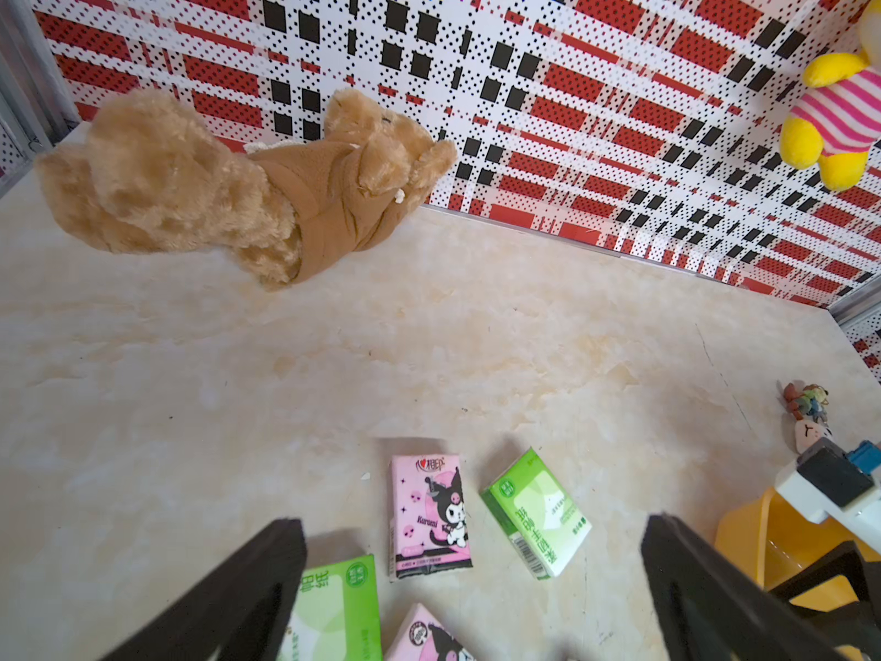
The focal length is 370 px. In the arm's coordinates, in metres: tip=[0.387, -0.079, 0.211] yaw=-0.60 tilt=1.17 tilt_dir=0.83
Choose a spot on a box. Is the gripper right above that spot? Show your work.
Box: at (431, 634)
Spot straight below the gripper: (381, 597)
Error right in the image ≈ 0.032 m
Error up in the image ≈ -0.015 m
Image right, in the arm's axes = (cos(yaw), sin(yaw)) = (cos(-0.60), sin(-0.60)) = (0.825, -0.565)
Image up, in the arm's axes = (-sin(yaw), cos(yaw)) = (0.565, 0.825)
Move = error right × image right + error up × image up = 0.032 × (0.825, -0.565) + (-0.015) × (0.565, 0.825) = (0.018, -0.030) m
Goal = tip + move = (0.387, -0.079) + (0.018, -0.030) = (0.405, -0.109) m
Length of the move = √(0.018² + (-0.030)²) = 0.035 m
Lined up (within 0.02 m)? 0.035 ≥ 0.02, so no
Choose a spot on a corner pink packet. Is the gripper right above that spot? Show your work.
Corner pink packet: at (428, 524)
Spot straight below the gripper: (381, 597)
Error right in the image ≈ 0.026 m
Error up in the image ≈ 0.040 m
Image right, in the arm's axes = (cos(yaw), sin(yaw)) = (cos(-0.60), sin(-0.60)) = (0.825, -0.565)
Image up, in the arm's axes = (-sin(yaw), cos(yaw)) = (0.565, 0.825)
Move = error right × image right + error up × image up = 0.026 × (0.825, -0.565) + 0.040 × (0.565, 0.825) = (0.044, 0.018) m
Goal = tip + move = (0.387, -0.079) + (0.044, 0.018) = (0.431, -0.061) m
Length of the move = √(0.044² + 0.018²) = 0.048 m
Lined up (within 0.02 m)? 0.048 ≥ 0.02, so no
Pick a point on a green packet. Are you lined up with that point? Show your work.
Green packet: at (545, 526)
Spot straight below the gripper: (381, 597)
Error right in the image ≈ 0.114 m
Error up in the image ≈ 0.044 m
Image right, in the arm's axes = (cos(yaw), sin(yaw)) = (cos(-0.60), sin(-0.60)) = (0.825, -0.565)
Image up, in the arm's axes = (-sin(yaw), cos(yaw)) = (0.565, 0.825)
Move = error right × image right + error up × image up = 0.114 × (0.825, -0.565) + 0.044 × (0.565, 0.825) = (0.119, -0.028) m
Goal = tip + move = (0.387, -0.079) + (0.119, -0.028) = (0.506, -0.107) m
Length of the move = √(0.119² + (-0.028)²) = 0.122 m
Lined up (within 0.02 m)? 0.122 ≥ 0.02, so no
